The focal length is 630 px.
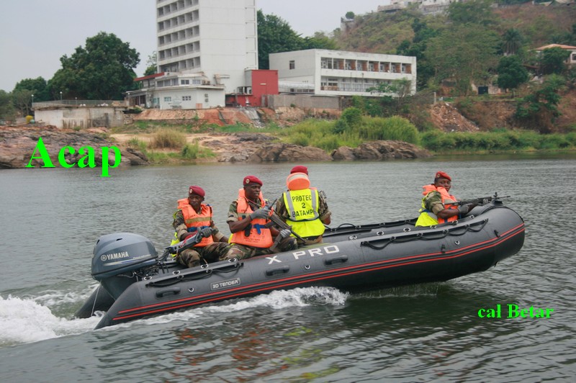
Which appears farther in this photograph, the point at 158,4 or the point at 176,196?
the point at 158,4

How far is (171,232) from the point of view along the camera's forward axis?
15328 mm

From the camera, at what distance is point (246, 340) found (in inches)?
302

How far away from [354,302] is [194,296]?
2.33 metres

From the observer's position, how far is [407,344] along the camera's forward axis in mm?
7391

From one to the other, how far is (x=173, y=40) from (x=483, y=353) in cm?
6630

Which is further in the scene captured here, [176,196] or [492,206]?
[176,196]

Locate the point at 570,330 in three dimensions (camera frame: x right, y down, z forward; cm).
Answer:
(347, 171, 774)

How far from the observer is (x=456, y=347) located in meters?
7.27

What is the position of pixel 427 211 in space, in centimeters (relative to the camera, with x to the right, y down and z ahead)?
(222, 32, 1005)

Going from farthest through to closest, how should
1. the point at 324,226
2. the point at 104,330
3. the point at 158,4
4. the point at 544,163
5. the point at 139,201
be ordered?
the point at 158,4, the point at 544,163, the point at 139,201, the point at 324,226, the point at 104,330

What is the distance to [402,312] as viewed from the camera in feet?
28.2

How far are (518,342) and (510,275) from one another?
3.17m

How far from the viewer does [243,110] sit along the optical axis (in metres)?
59.3

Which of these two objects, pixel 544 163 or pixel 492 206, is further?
pixel 544 163

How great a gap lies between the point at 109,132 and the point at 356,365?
47.3 m

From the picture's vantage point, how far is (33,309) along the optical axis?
8750 mm

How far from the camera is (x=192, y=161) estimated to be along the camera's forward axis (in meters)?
45.8

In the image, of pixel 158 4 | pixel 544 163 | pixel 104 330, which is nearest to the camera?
pixel 104 330

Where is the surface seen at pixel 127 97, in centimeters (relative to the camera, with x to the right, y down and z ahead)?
(-1654, -970, 6512)

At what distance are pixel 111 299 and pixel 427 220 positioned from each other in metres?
4.93

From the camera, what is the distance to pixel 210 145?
48.6 meters

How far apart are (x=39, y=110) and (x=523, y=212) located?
162ft
